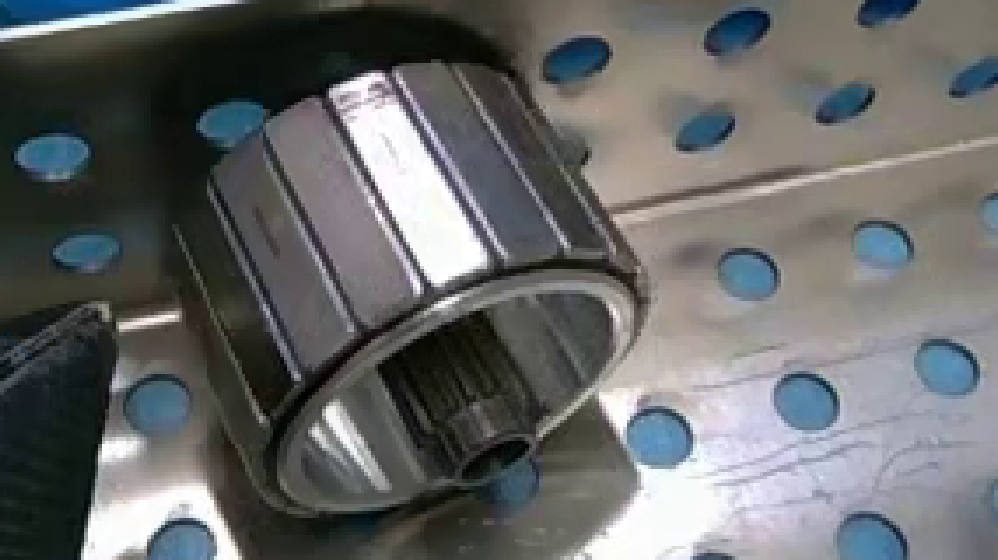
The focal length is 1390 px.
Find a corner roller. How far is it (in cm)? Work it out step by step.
Position in the image: (411, 281)
Opposite edges: (220, 391), (584, 173)
Size in the image = √((584 − 220)² + (391 − 173)²) = 424 px
Physical size ≈ 3.2 cm
Distance = focal length × physical size / size in the image = 1390 × 3.2 / 424 = 10.5 cm
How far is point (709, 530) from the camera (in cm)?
12.2
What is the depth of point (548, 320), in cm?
11.6
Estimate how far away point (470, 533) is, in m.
0.12
